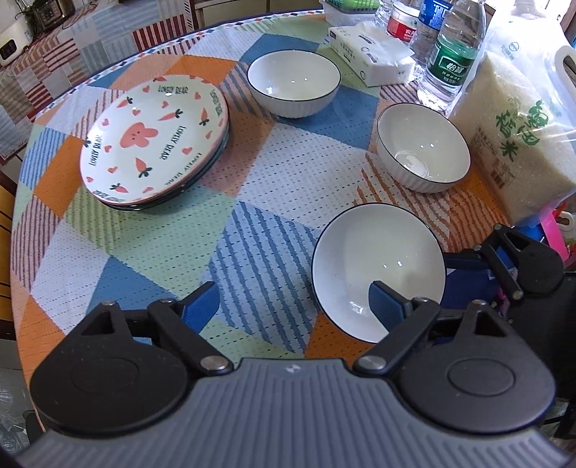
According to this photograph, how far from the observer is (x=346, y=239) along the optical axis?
22.2 cm

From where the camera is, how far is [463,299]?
9.39 inches

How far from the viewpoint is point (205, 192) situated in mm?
293

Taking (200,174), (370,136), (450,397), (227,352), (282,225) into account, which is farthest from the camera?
(370,136)

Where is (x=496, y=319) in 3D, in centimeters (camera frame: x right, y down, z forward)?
(6.8, 3.3, 6.5)

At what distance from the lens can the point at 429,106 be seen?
1.198ft

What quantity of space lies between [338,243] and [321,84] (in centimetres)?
22.5

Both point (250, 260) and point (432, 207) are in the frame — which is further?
point (432, 207)

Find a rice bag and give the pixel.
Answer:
(522,133)

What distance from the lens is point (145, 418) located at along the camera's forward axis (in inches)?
1.47

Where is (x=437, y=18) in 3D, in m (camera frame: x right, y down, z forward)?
(0.214, -0.297, 0.262)

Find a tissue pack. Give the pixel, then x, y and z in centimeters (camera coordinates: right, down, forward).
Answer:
(374, 55), at (12.8, -25.4, 34.0)

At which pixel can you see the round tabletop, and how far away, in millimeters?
(274, 172), 305 millimeters

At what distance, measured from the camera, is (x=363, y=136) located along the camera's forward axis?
33.1 cm

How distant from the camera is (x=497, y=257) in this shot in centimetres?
16.3

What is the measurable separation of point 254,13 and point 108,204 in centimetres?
126.8

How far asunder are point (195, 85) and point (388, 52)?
29.7 cm

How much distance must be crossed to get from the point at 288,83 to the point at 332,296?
281 millimetres

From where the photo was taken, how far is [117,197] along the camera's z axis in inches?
9.66

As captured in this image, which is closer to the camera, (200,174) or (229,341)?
(229,341)
